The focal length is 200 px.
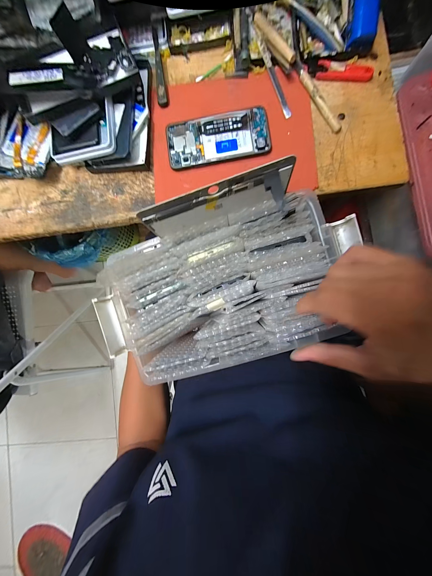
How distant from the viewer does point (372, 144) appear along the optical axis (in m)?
0.309

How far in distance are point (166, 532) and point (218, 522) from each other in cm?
5.0

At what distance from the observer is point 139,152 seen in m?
0.333

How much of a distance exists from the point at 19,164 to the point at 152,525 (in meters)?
0.498

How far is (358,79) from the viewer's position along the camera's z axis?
0.310 metres

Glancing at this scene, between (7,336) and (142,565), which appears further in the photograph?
(7,336)

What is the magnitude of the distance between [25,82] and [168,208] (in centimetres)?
30.8

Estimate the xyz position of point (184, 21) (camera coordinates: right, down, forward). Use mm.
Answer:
(-49, -414, 318)

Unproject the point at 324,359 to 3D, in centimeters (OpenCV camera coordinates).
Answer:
(9.7, 6.4, 18.3)

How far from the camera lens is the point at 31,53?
318 mm

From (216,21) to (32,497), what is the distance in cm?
183.4

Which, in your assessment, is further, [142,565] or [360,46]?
[360,46]

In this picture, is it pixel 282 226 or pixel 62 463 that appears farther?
pixel 62 463

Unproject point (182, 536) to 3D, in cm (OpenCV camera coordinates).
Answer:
(-2.9, 21.3, 17.6)

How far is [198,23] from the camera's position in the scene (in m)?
0.322

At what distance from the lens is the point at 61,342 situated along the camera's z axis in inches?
43.61

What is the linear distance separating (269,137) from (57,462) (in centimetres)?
160.9

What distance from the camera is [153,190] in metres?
0.335

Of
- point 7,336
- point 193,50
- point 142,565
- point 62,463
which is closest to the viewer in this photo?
point 142,565

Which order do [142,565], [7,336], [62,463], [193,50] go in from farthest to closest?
1. [62,463]
2. [7,336]
3. [193,50]
4. [142,565]

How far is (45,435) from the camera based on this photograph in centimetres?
103.2

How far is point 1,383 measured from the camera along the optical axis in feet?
1.752

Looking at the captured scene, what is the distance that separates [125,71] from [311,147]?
297mm
